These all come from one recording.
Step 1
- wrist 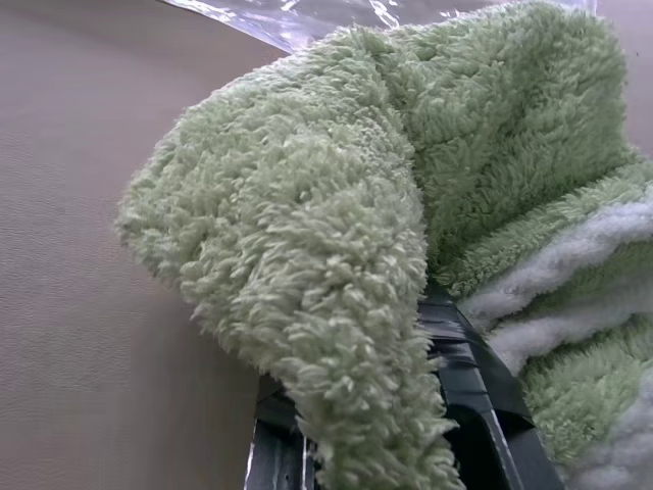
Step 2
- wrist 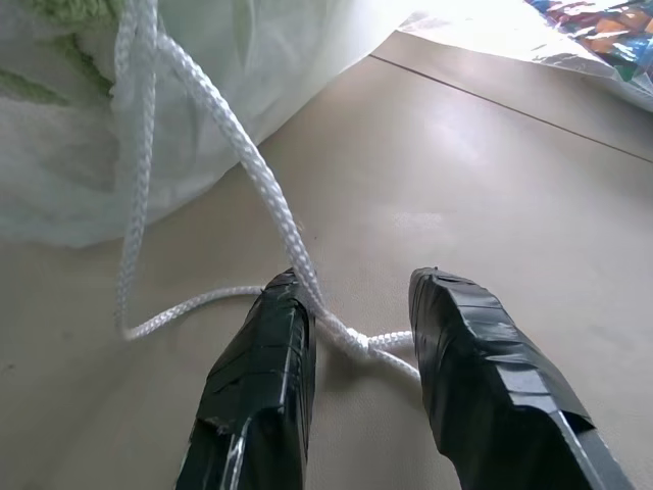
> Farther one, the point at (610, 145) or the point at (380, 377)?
the point at (610, 145)
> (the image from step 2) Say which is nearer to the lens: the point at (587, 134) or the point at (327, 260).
the point at (327, 260)
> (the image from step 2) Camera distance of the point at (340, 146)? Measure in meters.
approx. 0.170 m
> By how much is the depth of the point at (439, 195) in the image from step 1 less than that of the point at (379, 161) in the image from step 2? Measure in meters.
0.083 m
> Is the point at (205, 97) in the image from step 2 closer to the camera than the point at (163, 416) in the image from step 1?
yes
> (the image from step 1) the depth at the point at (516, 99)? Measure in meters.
approx. 0.082 m
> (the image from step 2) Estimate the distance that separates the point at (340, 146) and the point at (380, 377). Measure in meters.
approx. 0.100 m
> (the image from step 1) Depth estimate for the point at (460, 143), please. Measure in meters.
approx. 0.080 m
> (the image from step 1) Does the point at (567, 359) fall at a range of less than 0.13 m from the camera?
yes
